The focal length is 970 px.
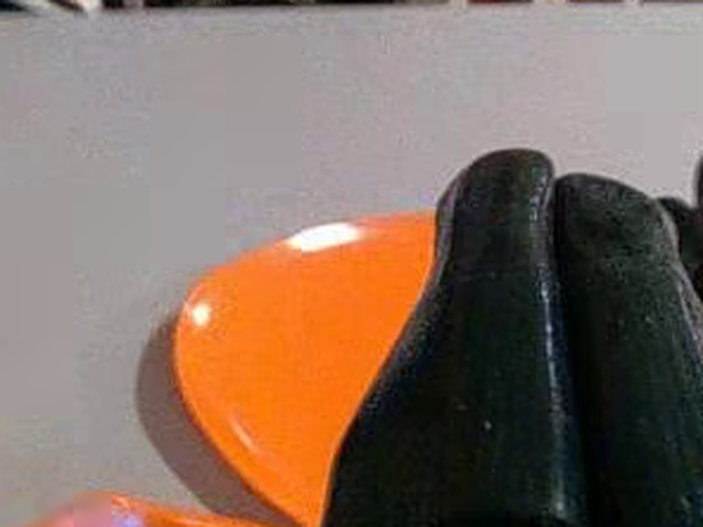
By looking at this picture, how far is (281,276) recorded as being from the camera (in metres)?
0.452

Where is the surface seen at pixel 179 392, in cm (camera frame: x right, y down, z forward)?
(-6.6, 5.0, 39.8)

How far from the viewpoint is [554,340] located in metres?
0.068

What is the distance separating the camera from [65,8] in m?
0.696

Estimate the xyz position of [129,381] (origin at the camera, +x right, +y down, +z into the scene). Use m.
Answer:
(-0.086, 0.045, 0.399)

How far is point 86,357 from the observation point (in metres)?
0.406

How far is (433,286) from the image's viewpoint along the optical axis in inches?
3.08

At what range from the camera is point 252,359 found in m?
0.410

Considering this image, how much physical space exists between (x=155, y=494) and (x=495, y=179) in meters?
0.293

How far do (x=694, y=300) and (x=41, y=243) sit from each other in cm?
42.1

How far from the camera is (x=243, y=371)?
402mm

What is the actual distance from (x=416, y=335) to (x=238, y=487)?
30.4 centimetres

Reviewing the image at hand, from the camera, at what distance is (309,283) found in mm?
453

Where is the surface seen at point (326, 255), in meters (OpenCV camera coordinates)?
(-0.011, -0.004, 0.470)

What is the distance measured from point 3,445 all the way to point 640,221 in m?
0.327

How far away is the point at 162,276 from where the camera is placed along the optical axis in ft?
1.489
